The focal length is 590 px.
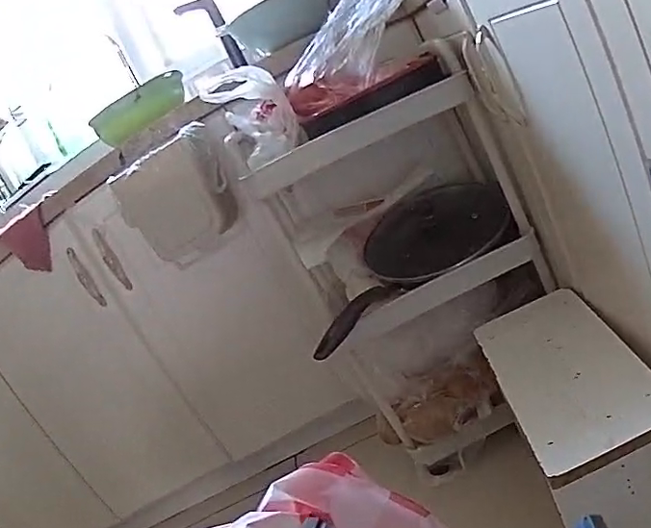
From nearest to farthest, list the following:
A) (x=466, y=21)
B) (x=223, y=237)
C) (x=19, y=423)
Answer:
(x=466, y=21) → (x=223, y=237) → (x=19, y=423)

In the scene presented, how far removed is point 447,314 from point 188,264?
505 mm

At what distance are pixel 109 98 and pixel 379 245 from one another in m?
1.050

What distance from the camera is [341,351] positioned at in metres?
0.889

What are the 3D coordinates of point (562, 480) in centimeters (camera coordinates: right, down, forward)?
(23.9, 21.8, 54.0)

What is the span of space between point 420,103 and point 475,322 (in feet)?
1.260

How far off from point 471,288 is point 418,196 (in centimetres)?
21.6

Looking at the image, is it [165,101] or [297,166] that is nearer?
[297,166]

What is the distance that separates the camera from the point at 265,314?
46.20 inches

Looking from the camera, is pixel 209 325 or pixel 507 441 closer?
pixel 507 441

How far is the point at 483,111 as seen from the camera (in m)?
0.847

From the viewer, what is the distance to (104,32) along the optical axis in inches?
61.81

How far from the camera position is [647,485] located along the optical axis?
549 millimetres

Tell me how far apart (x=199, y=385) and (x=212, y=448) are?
0.521 ft

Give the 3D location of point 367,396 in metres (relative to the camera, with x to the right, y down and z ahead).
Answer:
(0.072, 0.231, 1.017)

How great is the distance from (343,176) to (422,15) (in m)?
0.322

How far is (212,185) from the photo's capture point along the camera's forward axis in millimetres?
1001

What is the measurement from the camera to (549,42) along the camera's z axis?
52.1 centimetres

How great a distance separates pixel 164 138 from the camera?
3.415 feet

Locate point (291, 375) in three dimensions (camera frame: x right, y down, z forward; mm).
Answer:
(-72, 227, 1213)

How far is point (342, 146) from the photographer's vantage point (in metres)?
0.845

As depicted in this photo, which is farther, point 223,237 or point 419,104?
point 223,237

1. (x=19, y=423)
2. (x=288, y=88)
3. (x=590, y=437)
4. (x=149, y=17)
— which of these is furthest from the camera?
(x=149, y=17)
